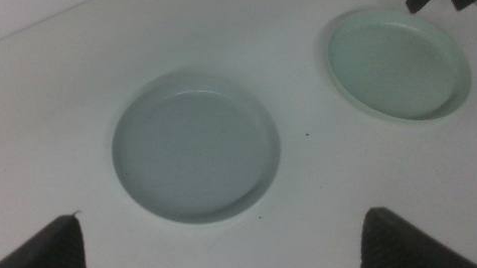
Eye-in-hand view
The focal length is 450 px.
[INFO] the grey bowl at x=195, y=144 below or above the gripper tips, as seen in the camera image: above
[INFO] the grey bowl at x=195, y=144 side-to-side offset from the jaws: left 17 mm
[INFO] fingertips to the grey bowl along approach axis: 382 mm
